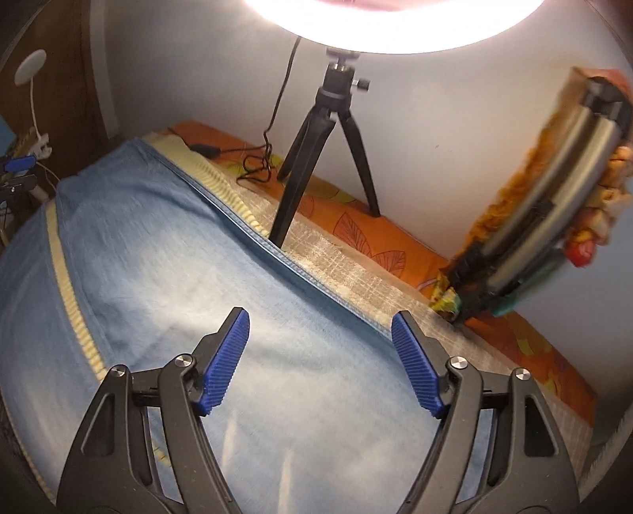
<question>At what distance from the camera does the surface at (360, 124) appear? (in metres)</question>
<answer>0.266</answer>
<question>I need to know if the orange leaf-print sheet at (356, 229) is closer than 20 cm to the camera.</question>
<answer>Nope.</answer>
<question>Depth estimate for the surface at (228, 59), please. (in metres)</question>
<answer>0.304</answer>
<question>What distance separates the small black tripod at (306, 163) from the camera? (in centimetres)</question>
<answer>21.3</answer>
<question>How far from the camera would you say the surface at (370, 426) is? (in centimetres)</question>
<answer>16.8</answer>
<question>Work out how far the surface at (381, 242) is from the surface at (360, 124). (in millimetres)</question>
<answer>151</answer>
